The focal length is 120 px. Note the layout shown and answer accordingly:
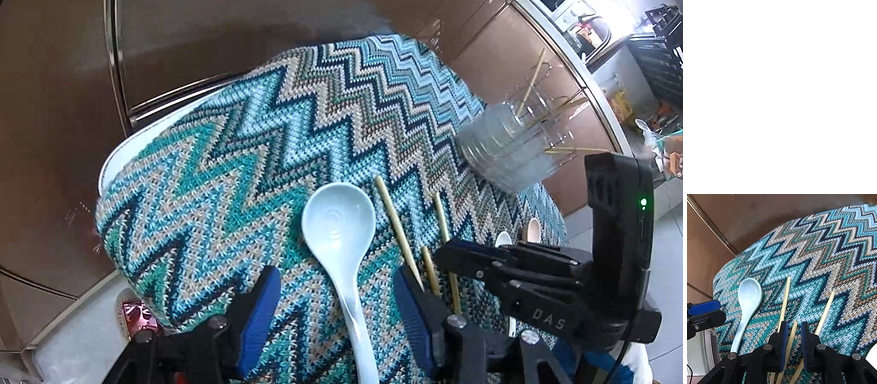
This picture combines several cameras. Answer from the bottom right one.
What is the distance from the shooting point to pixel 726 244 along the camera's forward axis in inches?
11.28

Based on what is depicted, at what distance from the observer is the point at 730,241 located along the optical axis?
0.258m

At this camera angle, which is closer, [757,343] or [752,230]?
[757,343]

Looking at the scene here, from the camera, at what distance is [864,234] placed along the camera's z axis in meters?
0.171

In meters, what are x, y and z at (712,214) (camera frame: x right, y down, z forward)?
(-0.160, -0.168, 0.185)

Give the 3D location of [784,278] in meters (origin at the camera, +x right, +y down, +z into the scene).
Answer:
(0.003, -0.017, 0.181)

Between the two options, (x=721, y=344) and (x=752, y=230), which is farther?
(x=752, y=230)

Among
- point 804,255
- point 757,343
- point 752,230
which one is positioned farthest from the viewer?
point 752,230

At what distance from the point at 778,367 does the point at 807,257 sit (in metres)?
0.167

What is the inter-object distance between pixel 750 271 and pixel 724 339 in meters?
0.134

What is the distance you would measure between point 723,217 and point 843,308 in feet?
0.967

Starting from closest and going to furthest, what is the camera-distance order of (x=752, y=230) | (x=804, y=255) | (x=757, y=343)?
(x=757, y=343)
(x=804, y=255)
(x=752, y=230)

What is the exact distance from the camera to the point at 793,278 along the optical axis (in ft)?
0.574

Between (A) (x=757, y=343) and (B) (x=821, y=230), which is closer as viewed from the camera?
(A) (x=757, y=343)

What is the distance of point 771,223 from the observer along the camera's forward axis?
0.853 ft

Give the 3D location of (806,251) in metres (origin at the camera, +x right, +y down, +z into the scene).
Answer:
(0.042, -0.065, 0.190)

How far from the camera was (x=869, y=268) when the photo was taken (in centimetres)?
14.1

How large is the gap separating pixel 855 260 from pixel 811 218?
0.154 meters

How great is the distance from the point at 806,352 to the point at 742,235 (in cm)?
28.4

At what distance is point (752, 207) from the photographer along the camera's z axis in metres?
0.207

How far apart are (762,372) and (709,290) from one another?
17.49 inches

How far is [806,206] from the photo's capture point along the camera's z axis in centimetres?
24.6

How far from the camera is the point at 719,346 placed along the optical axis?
0.170m
